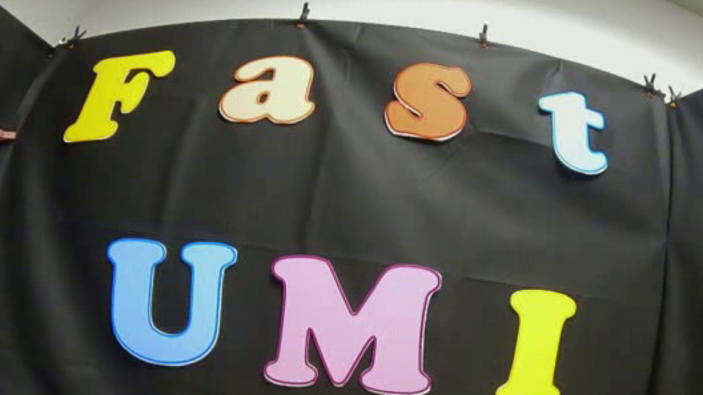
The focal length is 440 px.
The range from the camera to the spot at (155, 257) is 34.7 inches.
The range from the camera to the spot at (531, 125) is 40.9 inches.
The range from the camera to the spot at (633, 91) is 45.3 inches.
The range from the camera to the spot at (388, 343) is 32.3 inches.
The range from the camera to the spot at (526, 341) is 32.4 inches.
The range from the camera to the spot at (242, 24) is 44.2 inches.
